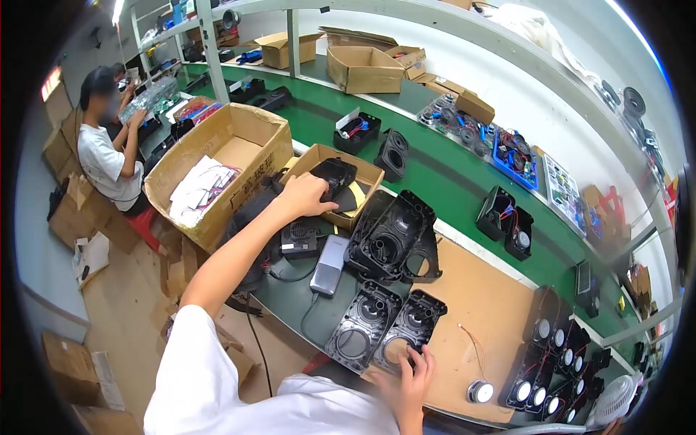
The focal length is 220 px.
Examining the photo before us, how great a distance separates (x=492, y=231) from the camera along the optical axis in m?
0.581

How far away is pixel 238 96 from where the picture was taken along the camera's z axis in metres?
0.834

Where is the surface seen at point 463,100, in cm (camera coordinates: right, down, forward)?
(49.7, -53.9, 82.0)

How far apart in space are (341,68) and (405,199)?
0.750 m

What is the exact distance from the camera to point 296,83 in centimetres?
105.5

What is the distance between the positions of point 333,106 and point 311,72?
48.3 centimetres

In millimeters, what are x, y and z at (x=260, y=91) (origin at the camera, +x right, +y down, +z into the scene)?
(-474, -636, 904)

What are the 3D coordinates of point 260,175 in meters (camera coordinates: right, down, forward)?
(-0.238, -0.110, 0.518)

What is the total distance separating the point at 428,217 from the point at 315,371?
61.7cm

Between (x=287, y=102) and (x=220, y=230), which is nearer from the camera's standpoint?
(x=220, y=230)

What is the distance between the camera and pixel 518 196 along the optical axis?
2.244 ft

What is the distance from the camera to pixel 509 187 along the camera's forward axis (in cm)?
70.3

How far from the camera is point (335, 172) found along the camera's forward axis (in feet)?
1.927

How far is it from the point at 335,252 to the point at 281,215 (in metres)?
0.143

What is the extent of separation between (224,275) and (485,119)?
112.6 cm

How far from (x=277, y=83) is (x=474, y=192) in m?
1.238

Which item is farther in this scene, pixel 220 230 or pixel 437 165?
pixel 437 165

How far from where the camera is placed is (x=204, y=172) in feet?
1.802

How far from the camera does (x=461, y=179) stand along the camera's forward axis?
645 millimetres

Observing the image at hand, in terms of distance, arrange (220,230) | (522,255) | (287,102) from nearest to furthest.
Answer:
(220,230) < (522,255) < (287,102)

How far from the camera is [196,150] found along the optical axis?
0.567m

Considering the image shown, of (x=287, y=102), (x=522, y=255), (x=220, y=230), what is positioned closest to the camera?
(x=220, y=230)
